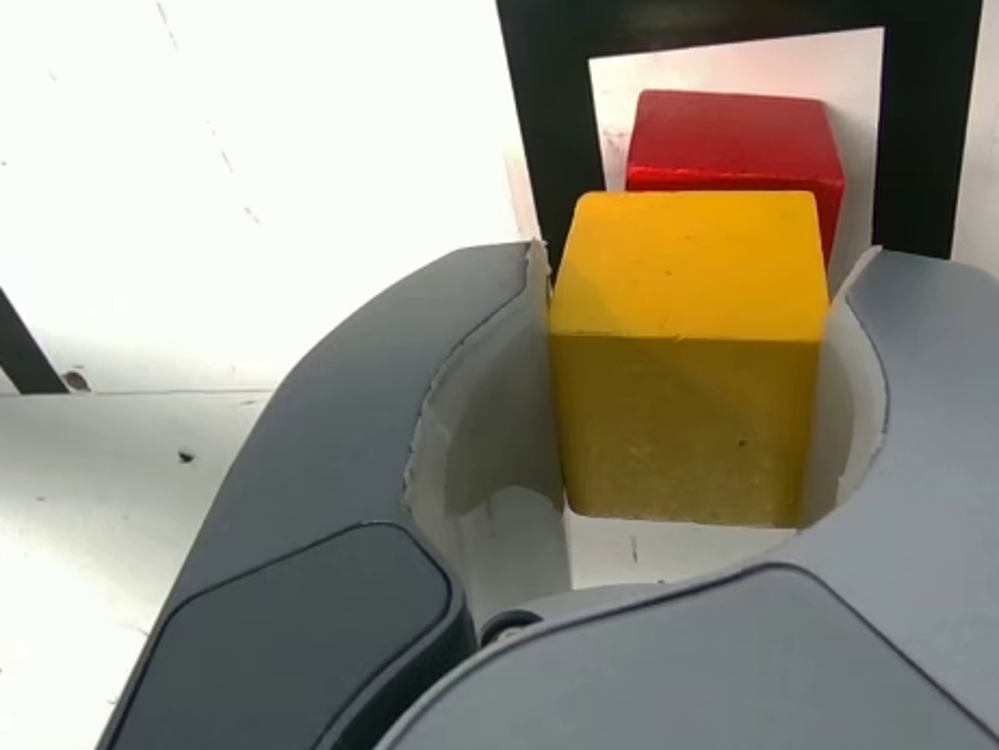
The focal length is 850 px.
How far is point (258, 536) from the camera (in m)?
0.08
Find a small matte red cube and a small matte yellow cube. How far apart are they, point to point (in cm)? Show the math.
Small matte red cube: pixel (696, 139), depth ≈ 16.3 cm
Small matte yellow cube: pixel (688, 306), depth ≈ 11.4 cm
Gap across the image ≈ 3.5 cm
Depth gap = 16.3 − 11.4 = 4.9 cm
Straight-line distance = √(gap across the image² + depth gap²) = √(3.5² + 4.9²) = 6.0 cm
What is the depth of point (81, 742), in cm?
44.7
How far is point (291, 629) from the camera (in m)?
0.07
